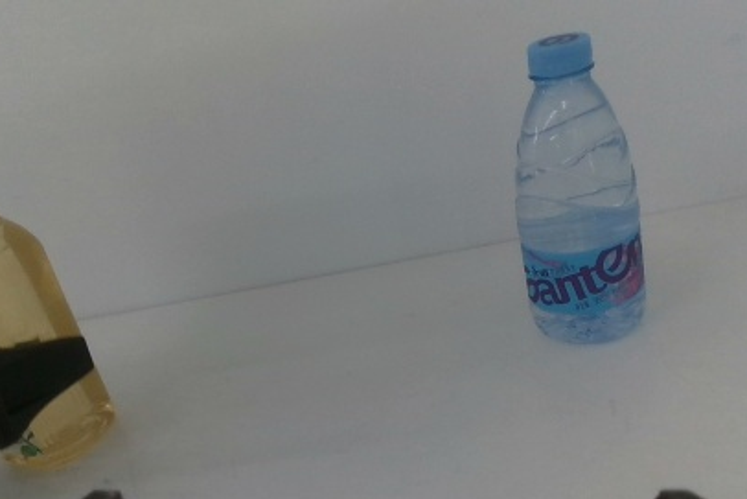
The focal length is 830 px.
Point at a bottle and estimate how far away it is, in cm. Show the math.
Pixel: (574, 172)
Edges: (518, 193), (635, 183)
Apparent span = sqrt((635 - 518)^2 + (193 - 183)^2) = 117 px
Real span: about 6.0 cm
Depth = focal length * real span / apparent span = 830 * 6.0 / 117 = 42.6 cm
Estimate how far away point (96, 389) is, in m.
0.499
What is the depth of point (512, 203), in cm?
60.2
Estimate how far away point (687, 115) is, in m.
0.562
